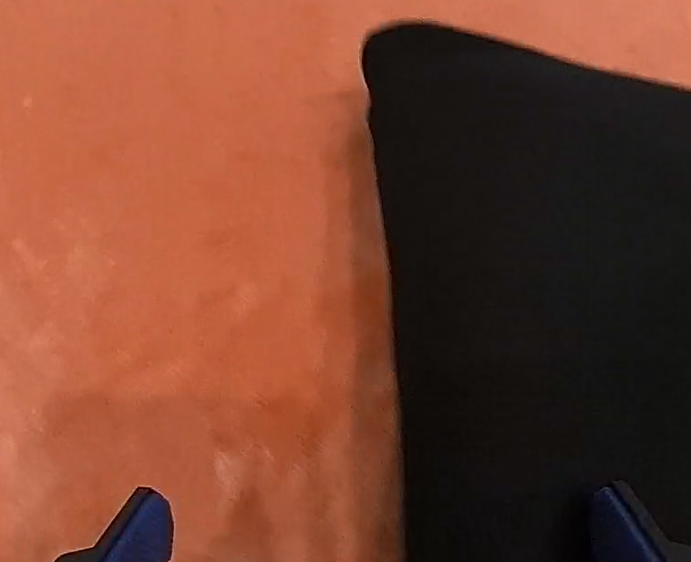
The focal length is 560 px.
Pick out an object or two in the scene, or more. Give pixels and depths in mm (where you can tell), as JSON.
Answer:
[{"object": "black pants", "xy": [682, 312]}, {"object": "orange bed cover", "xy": [108, 184], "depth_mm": 241}]

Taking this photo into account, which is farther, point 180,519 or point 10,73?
point 10,73

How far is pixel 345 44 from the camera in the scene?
0.999ft

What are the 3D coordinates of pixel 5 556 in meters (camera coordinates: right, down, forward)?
(-0.119, 0.089, 0.147)

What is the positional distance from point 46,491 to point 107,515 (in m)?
0.027

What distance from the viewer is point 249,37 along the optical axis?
0.316 metres

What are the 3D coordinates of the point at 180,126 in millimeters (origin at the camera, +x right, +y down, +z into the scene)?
(-82, -78, 264)

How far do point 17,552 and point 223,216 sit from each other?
15.1 centimetres

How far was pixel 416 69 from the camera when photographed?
214 millimetres

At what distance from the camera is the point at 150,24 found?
13.45 inches

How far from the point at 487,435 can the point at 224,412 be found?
8.4 cm

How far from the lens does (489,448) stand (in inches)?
5.60

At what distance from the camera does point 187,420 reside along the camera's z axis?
0.567ft

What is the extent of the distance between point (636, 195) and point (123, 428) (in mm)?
191

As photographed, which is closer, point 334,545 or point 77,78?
point 334,545

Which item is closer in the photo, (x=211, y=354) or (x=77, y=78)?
(x=211, y=354)

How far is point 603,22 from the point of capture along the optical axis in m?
0.333

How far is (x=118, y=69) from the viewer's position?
0.307 m
